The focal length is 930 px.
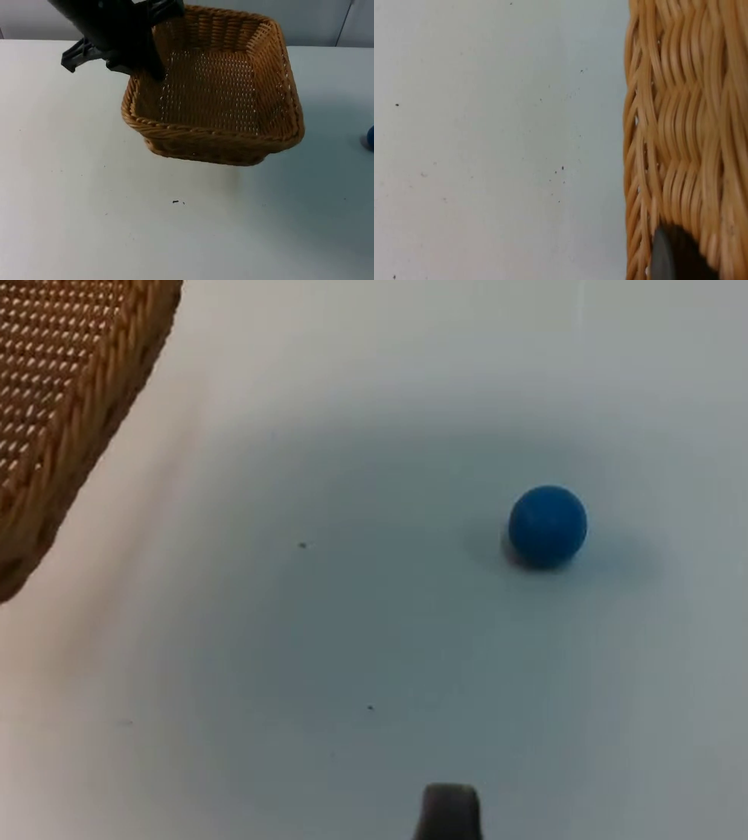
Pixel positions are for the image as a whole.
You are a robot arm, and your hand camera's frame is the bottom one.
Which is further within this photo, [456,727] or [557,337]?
[557,337]

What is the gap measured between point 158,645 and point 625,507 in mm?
281

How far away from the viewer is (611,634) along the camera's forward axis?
48.8 centimetres

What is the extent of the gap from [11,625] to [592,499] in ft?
1.108

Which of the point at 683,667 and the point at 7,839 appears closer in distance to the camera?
the point at 7,839

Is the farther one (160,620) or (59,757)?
(160,620)

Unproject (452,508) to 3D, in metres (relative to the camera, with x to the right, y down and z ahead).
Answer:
(0.048, -0.031, 0.558)

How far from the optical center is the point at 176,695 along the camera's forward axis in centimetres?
47.2

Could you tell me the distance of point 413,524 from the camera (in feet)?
1.805

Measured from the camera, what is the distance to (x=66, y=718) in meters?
0.466

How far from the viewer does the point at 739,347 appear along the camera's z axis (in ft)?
2.154

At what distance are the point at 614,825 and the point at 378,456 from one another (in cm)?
28.0

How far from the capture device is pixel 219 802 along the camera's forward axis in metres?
0.430

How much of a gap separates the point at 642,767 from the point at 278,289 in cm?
47.1

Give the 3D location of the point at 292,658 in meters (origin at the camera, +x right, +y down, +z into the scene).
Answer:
(-0.042, 0.052, 0.486)

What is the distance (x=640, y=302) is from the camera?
27.55 inches

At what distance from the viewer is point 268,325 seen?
0.698m

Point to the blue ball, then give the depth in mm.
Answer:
(547, 524), 494 mm
